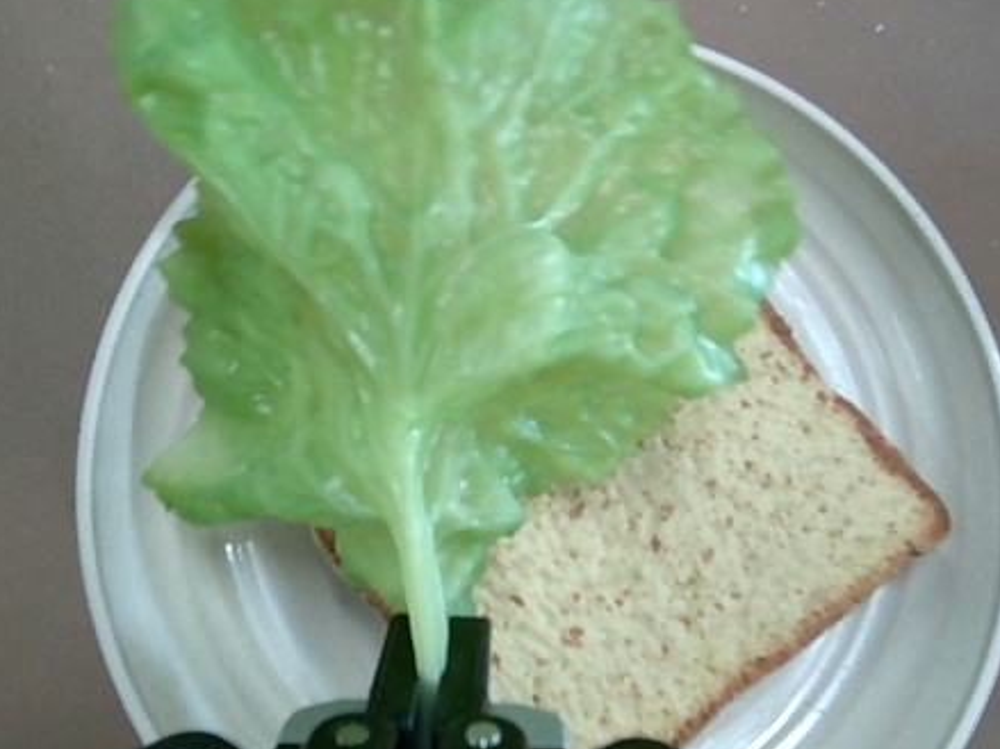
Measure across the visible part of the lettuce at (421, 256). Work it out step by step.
Actual size ≈ 10.0 cm
Edge pixels: (114, 53), (665, 418)
Size in the image = √((665 - 114)² + (418 - 53)²) = 661 px
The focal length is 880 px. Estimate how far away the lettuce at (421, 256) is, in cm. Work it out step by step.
Depth = focal length · actual size / size in the image = 880 · 10.0 / 661 = 13.3 cm
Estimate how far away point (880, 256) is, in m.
0.207
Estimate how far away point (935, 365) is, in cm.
20.0
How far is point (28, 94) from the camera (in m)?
0.209
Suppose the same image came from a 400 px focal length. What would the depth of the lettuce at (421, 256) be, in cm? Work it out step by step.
Depth = focal length · actual size / size in the image = 400 · 10.0 / 661 = 6.1 cm
